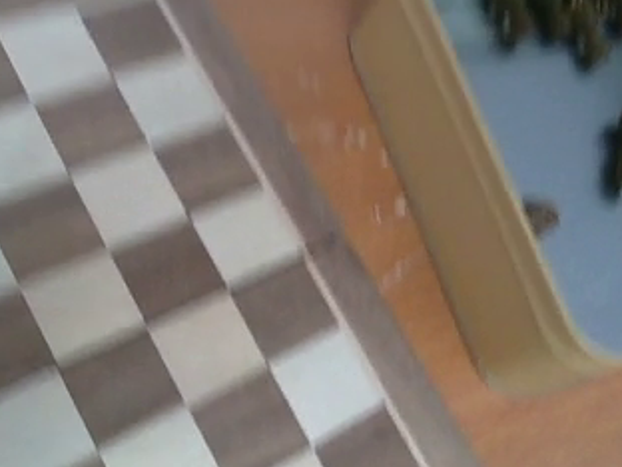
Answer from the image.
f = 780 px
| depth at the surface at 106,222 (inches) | 10.0 |
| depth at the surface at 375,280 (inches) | 12.3 |
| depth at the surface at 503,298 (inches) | 11.4 |
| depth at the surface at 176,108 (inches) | 11.1 |
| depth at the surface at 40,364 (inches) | 9.1 |
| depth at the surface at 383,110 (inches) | 13.3 |
